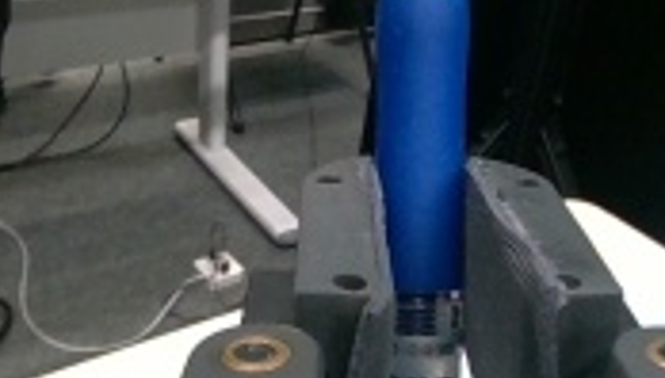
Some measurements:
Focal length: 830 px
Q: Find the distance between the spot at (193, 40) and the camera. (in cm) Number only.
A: 167.3
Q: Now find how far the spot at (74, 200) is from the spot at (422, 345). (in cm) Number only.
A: 165.8
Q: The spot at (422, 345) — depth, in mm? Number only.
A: 99
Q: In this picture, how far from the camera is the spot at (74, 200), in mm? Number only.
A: 1672
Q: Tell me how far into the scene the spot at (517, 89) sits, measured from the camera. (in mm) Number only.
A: 1324
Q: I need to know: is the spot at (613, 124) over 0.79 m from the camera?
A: Yes
